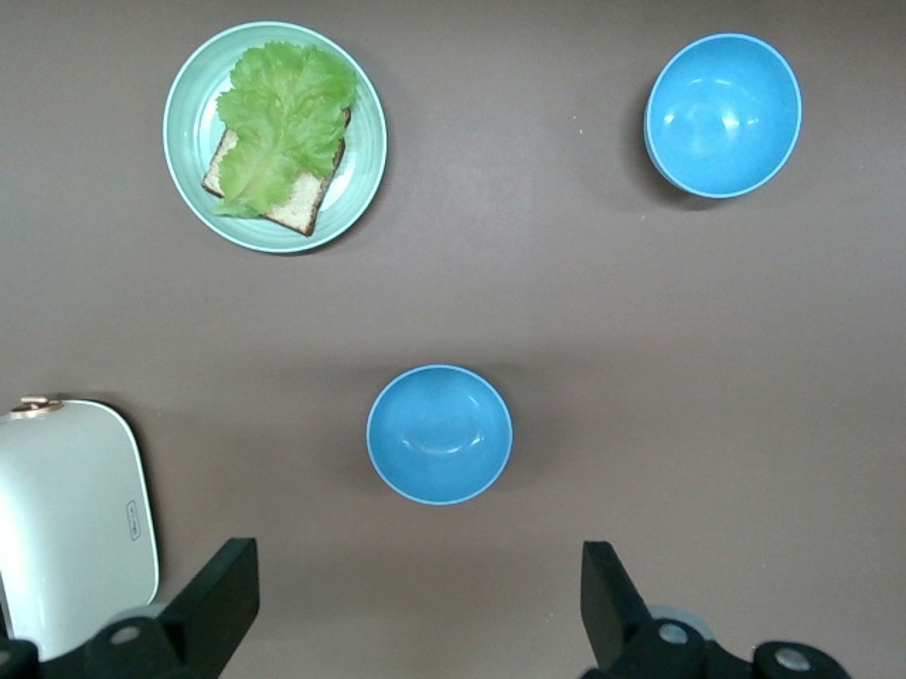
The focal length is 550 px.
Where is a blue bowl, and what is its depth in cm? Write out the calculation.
Position in the image: (440, 433)
Opposite edges: (367, 435), (513, 435)
Size in the image = 513 - 367 = 146 px
Actual size ~ 13.7 cm
Depth = focal length * actual size / size in the image = 550 * 13.7 / 146 = 51.6 cm
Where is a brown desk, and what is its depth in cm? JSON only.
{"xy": [593, 283], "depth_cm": 53.8}
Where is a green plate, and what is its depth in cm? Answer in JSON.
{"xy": [361, 163], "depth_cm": 50.9}
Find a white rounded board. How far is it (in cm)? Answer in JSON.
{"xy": [70, 509], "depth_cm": 44.5}
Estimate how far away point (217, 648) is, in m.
0.124
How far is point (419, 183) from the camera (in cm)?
52.1
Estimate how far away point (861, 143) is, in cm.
51.9
